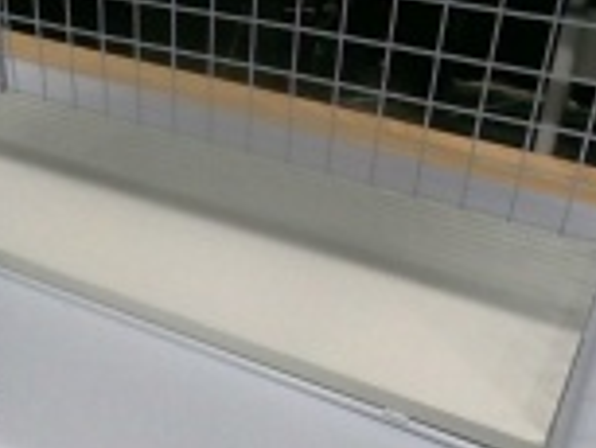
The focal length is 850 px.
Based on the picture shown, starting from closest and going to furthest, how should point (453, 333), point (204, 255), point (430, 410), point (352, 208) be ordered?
1. point (430, 410)
2. point (453, 333)
3. point (204, 255)
4. point (352, 208)

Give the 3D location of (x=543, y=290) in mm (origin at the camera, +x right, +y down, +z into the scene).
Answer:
(111, 31, 396)

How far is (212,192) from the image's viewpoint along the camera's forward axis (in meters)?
0.457

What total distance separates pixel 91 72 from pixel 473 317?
0.355 m

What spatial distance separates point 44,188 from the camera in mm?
451

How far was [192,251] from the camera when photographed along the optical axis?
40.8cm

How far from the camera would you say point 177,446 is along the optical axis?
0.313 m

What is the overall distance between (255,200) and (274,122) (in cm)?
10.7

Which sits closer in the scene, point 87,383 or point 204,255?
point 87,383

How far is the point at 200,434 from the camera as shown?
32.0cm

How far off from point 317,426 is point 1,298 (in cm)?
16.3

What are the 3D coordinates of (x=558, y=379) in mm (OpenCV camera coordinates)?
(103, 62, 342)

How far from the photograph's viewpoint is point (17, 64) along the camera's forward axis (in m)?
0.611

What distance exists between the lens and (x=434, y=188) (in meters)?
0.483

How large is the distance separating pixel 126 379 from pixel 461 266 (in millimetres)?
168

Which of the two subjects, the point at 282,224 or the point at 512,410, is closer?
the point at 512,410

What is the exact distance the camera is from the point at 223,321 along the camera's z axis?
361 millimetres
